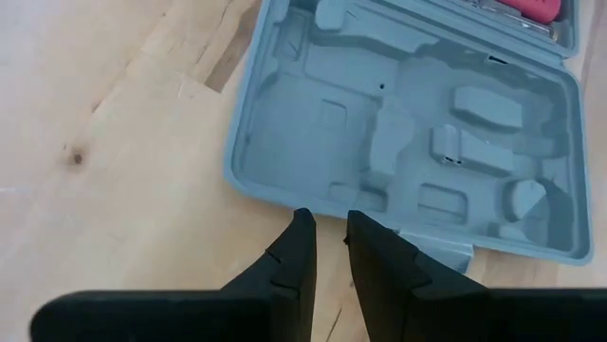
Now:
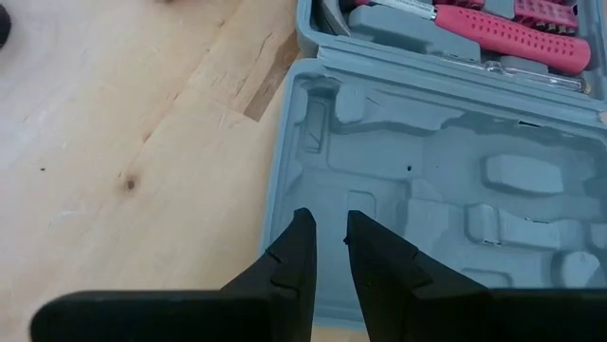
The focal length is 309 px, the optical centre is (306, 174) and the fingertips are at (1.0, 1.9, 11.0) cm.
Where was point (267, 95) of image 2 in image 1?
[230, 64]
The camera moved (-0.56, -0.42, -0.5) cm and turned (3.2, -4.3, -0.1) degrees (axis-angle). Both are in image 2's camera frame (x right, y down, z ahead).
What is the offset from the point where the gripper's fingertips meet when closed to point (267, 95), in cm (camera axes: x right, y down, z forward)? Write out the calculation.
Same point in image 1: (230, 64)
Lens distortion: small
Corrected for the turn = (230, 64) rotated by (-3.2, 4.3, 0.1) degrees = (255, 84)
Parallax in x = 255 - 267 = -12 px
Pixels from centre = 255 - 306 = -51 px
Depth = (focal length × move right - pixels from centre × move ahead) / parallax = (309 × (-0.56) - (-51) × (-0.5)) / (-12) = (-173.04 - 25.5) / (-12) = -198.54 / (-12) = 16.5 cm
Right of the camera = (x - centre x) × depth / focal length = (267 - 306) × 16.5 / 309 = -2.1 cm
Down from the camera = (y - centre y) × depth / focal length = (95 - 174) × 16.5 / 309 = -4.2 cm
From the fingertips = (right, down, depth) - fingertips = (-2.1, -4.2, 16.5) - (1.0, 1.9, 11.0) = (-3.1, -6.1, 5.5) cm
Between the fingers? no
